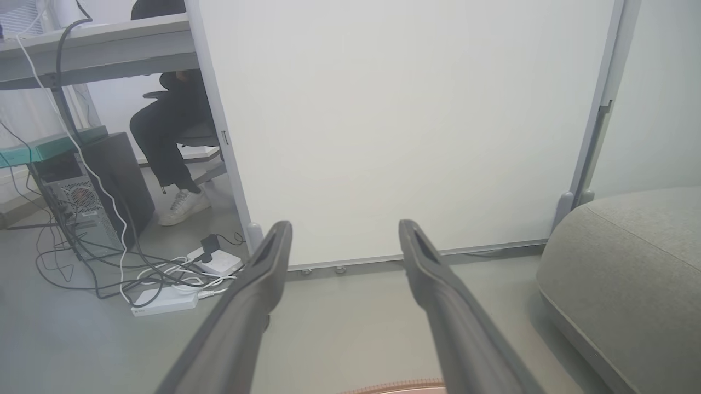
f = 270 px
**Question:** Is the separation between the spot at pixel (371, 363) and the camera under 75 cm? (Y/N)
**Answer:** Y.

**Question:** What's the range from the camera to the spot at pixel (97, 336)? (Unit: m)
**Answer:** Looks like 0.705 m.

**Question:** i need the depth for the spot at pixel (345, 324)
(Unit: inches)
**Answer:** Roughly 27.4 in from the viewpoint.

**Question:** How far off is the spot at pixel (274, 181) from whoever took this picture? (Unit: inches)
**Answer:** I'd say 27.6 in.

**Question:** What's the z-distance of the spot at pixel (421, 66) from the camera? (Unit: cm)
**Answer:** 60.8 cm from the camera.

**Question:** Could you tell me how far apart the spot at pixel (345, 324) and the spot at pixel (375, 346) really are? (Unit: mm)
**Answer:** It comes to 101 mm.

